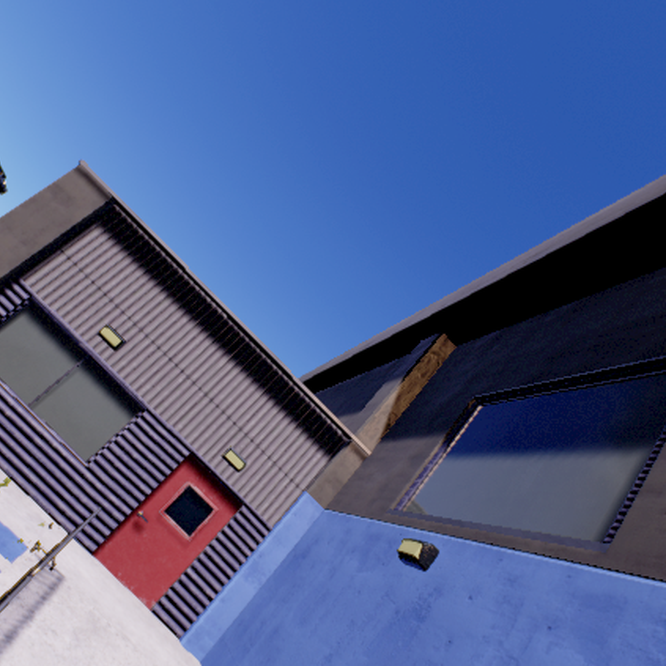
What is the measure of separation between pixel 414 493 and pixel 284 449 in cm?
329

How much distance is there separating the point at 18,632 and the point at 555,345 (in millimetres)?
8108

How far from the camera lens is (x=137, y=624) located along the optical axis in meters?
7.26

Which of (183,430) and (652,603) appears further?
(183,430)

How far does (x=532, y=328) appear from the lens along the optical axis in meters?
9.62

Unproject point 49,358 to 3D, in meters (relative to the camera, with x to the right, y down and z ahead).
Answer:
(-5.45, 0.50, 9.21)

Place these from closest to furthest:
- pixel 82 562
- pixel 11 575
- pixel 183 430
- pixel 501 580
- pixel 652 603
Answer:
pixel 652 603 < pixel 501 580 < pixel 11 575 < pixel 82 562 < pixel 183 430

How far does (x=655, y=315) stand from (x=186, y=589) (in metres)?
8.74

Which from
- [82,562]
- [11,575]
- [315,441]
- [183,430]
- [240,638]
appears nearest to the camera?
[11,575]

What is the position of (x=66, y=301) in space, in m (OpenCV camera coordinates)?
(-5.22, -0.59, 9.47)

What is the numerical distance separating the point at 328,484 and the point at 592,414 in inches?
217

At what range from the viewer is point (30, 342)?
916 cm

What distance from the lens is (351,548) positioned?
782 cm

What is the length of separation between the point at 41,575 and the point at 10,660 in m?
1.54

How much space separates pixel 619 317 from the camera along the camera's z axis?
754cm

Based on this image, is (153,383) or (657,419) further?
(153,383)

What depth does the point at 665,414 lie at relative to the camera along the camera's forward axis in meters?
5.43

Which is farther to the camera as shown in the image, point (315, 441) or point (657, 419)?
point (315, 441)

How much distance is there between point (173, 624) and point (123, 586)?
1.16 metres

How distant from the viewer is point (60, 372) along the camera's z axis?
9.22 metres

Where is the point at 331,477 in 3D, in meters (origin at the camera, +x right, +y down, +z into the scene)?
(-0.07, 3.03, 10.33)

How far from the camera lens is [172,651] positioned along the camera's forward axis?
763cm

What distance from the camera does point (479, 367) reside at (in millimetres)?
10034
